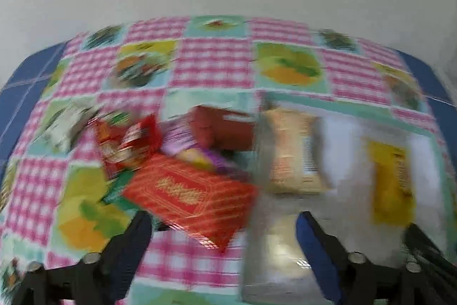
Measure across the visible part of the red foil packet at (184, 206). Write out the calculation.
Real size ~ 5.3 cm
Endpoints: (177, 229), (197, 169)
Size in pixels = sqrt((197 - 177)**2 + (229 - 169)**2) = 63 px
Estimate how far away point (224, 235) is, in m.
0.15
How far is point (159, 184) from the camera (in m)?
0.19
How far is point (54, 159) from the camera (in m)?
0.25
